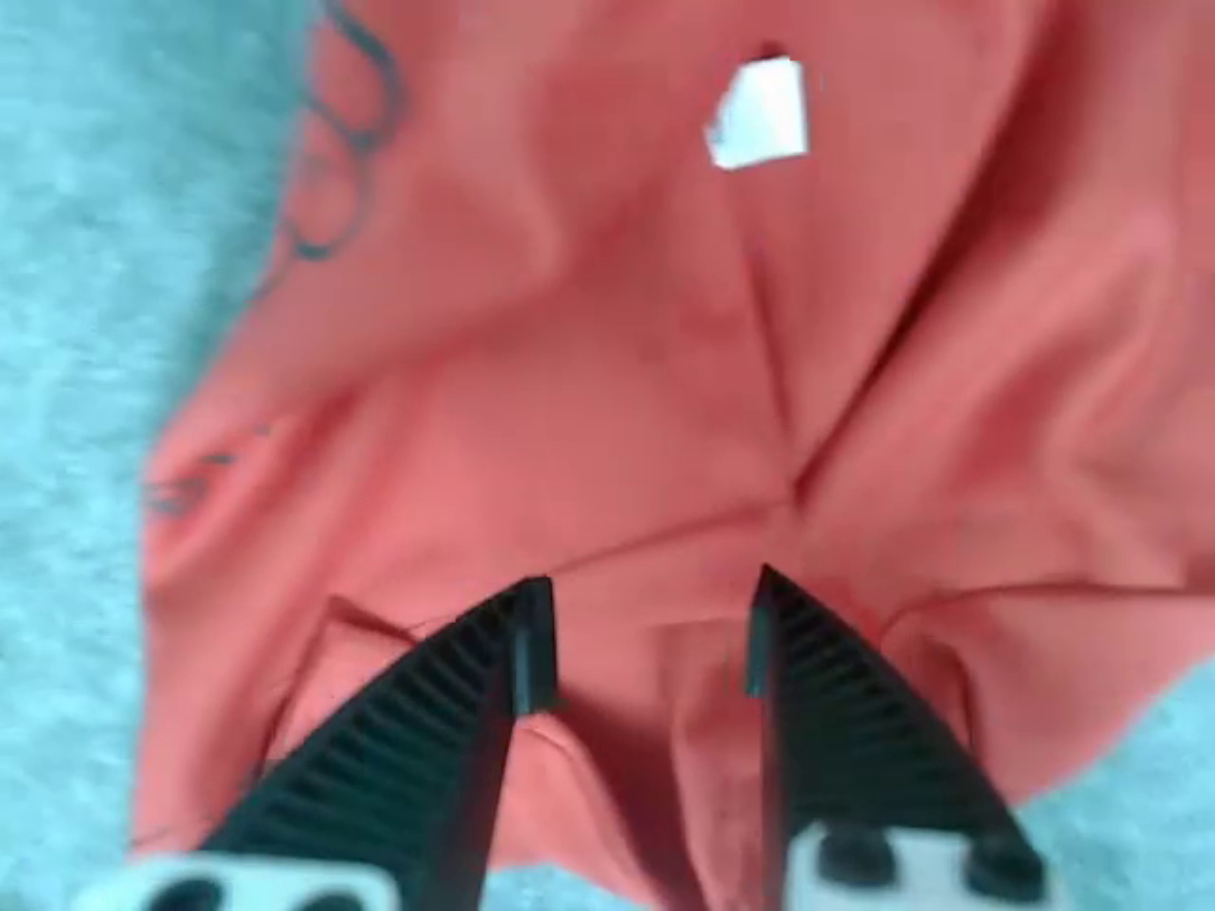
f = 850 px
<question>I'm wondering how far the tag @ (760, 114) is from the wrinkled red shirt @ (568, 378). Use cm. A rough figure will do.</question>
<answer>6 centimetres.</answer>
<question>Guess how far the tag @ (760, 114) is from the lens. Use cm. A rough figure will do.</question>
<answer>14 centimetres.</answer>
